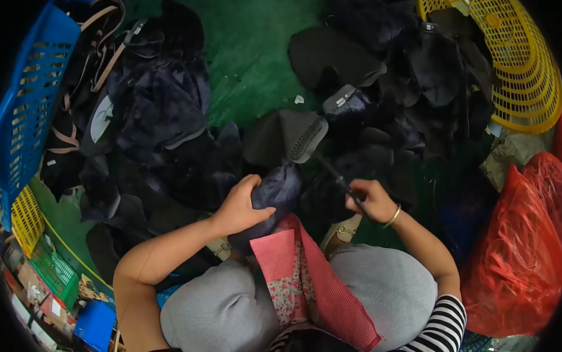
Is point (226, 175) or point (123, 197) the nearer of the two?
point (226, 175)

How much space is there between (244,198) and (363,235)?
0.560 metres

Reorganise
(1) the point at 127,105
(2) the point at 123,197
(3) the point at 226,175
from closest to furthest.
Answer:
(1) the point at 127,105 → (3) the point at 226,175 → (2) the point at 123,197

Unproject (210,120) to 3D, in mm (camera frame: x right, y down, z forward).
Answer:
(-168, -133, 432)

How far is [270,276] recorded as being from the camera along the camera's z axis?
292mm

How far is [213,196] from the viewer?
0.412 metres

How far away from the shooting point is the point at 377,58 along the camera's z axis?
316mm

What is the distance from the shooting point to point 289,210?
40.7cm

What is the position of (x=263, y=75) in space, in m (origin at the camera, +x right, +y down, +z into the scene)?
(-0.040, -0.230, 0.402)

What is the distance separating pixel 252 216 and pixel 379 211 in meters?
0.219

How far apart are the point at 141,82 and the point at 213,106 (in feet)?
0.607

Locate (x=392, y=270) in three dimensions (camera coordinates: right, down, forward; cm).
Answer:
(13.4, 11.2, 18.4)

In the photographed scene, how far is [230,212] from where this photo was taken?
28.7 cm

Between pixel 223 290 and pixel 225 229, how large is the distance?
0.093 metres

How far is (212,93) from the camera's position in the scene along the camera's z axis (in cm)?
40.6

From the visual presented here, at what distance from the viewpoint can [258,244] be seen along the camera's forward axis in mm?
330

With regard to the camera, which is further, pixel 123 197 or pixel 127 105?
pixel 123 197

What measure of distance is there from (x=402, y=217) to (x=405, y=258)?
11.9cm

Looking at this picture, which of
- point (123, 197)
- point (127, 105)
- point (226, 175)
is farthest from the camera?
point (123, 197)

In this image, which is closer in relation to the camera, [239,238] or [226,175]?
[239,238]

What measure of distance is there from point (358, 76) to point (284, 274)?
400 mm

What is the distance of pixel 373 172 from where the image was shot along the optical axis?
513 millimetres

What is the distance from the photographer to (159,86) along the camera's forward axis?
10.64 inches
